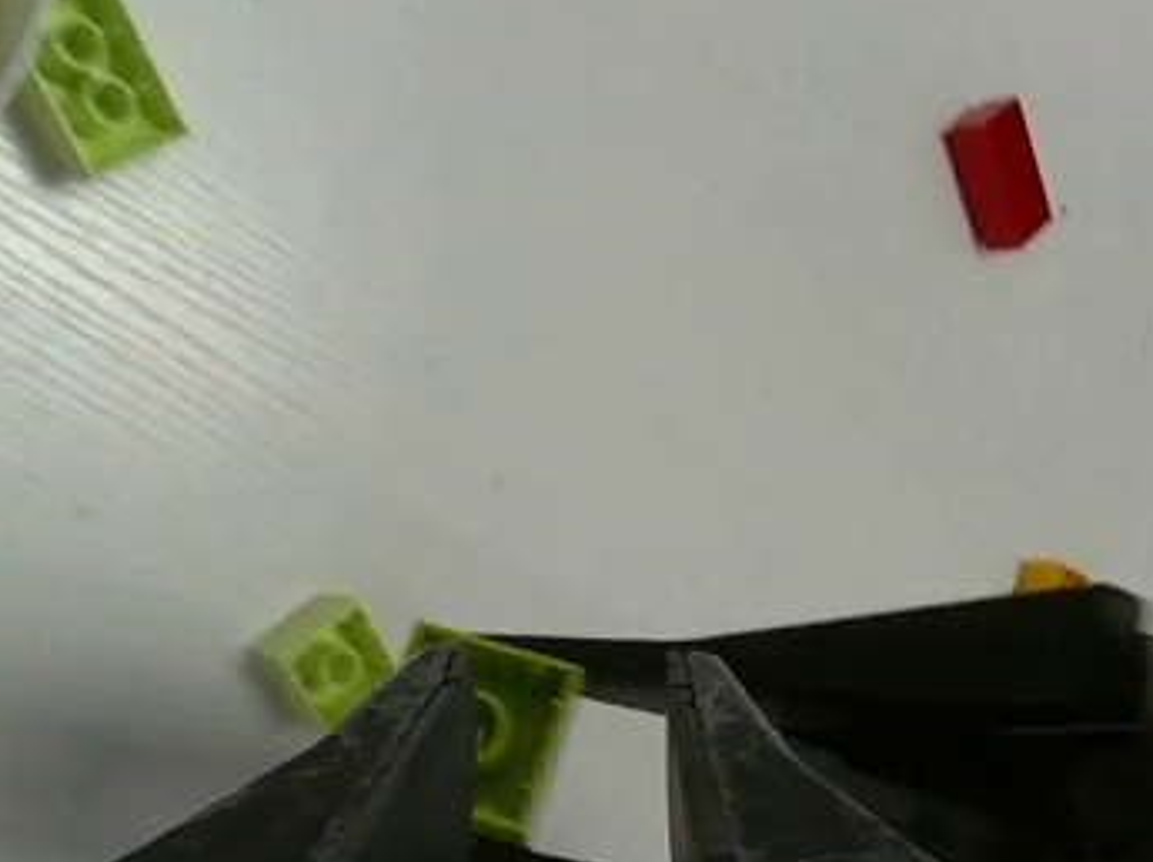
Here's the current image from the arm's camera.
<question>Suppose this photo were printed on window glass so it reads correctly from indoors. Seen from outdoors, is the red lego located at (990, 138) to the right or left of the lime-green brick located at (98, 105)?</question>
<answer>left</answer>
<question>With x increasing rightward, is the step dx from the red lego located at (990, 138) to the image centre positive?</question>
<answer>no</answer>
<question>To swap the places of the lime green brick located at (322, 656) and the lime-green brick located at (98, 105), which way in the image must the lime-green brick located at (98, 105) move, left or right?</question>
<answer>right</answer>
<question>Which side of the photo is the lime green brick located at (322, 656) on, left or right?</question>
<answer>left</answer>
<question>If the image is revealed gradually from the bottom up, which of the lime-green brick located at (98, 105) or the lime green brick located at (322, 656) appears last?</question>
<answer>the lime-green brick</answer>
<question>Would the lime green brick located at (322, 656) need a longer hook than the red lego located at (990, 138) to pull it in to the camera?</question>
<answer>no</answer>
